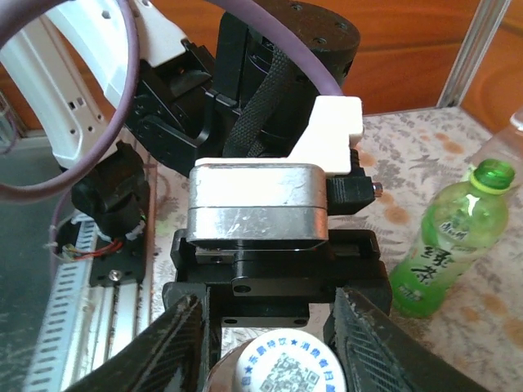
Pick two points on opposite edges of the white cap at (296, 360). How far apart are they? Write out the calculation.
Physical size: about 2.5 cm
Opposite edges: (239, 360), (337, 360)
Size in pixels = 337 - 239 = 98 px
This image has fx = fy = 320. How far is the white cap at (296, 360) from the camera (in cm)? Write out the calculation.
Depth = focal length * physical size / size in pixels = 320 * 2.5 / 98 = 8.2 cm
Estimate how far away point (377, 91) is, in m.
0.777
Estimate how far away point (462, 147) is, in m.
0.648
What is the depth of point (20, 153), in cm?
62.4
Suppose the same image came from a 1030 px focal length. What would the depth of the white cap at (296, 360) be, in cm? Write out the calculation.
Depth = focal length * physical size / size in pixels = 1030 * 2.5 / 98 = 26.3 cm
